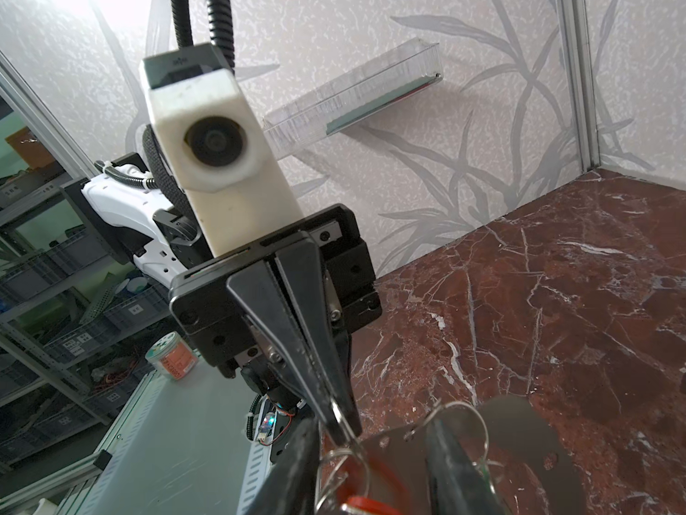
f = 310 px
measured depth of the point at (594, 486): 0.28 m.
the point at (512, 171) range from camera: 0.73 m.
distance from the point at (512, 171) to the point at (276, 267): 0.76 m.
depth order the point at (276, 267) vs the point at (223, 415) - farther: The point at (223, 415).
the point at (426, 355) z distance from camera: 0.50 m.
